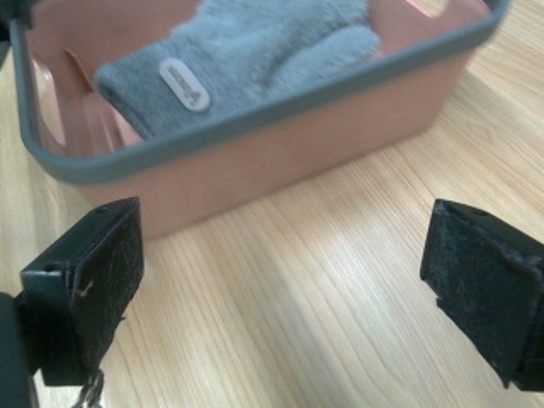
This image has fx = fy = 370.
the sock at (269, 51) depth from viewpoint - 9 inches.
d(the basket at (294, 153), the sock at (269, 51)) - 3 inches.
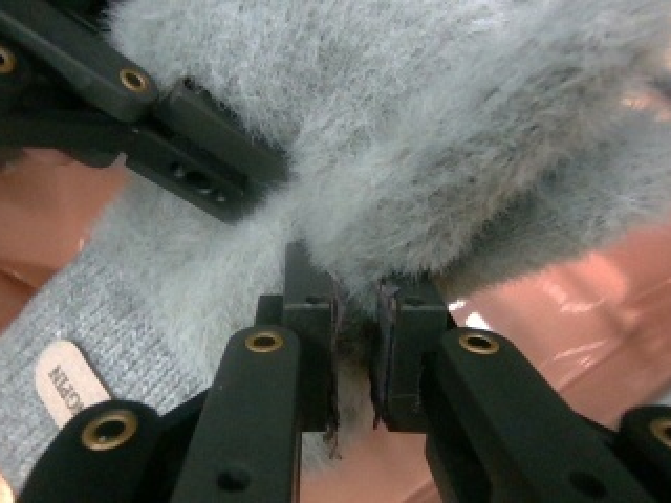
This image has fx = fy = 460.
point (426, 162) depth from viewpoint - 3 inches.
d(the garment at (441, 135), the box at (590, 304)) - 7 inches.
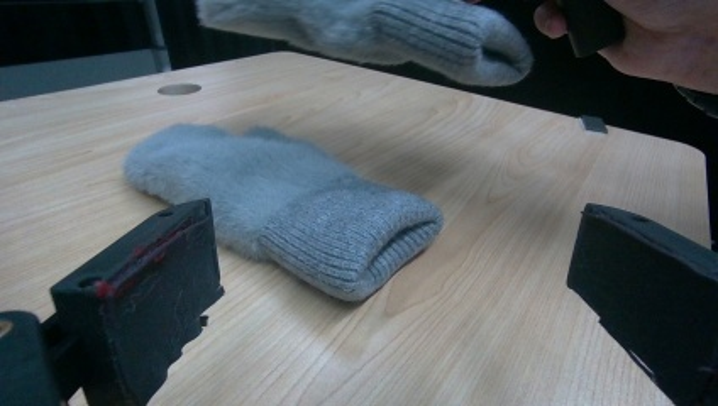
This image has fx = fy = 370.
point (503, 102) depth from viewpoint - 18 inches.
d(the tabletop at (370, 126), point (104, 54)) - 45 inches.
